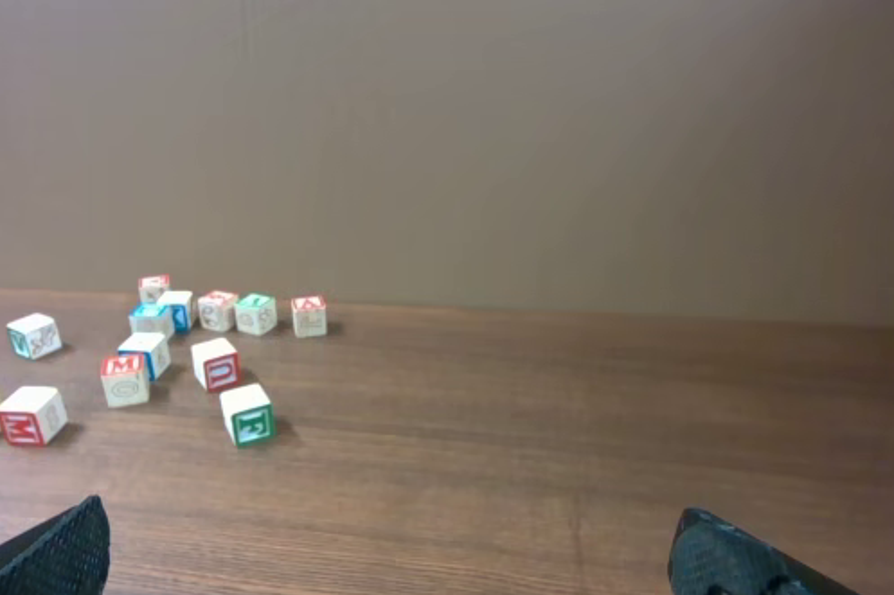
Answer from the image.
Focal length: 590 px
The soccer-ball cube at (121, 369) and the cat cube at (33, 414) sit about 7.0 centimetres from each other.
The real-world width of the soccer-ball cube at (121, 369) is close to 3.4 centimetres.
As for the cat cube at (33, 414) and the football cube at (33, 333), the farther away is the football cube.
The soccer-ball cube at (121, 369) has a depth from the camera of 45.7 centimetres.
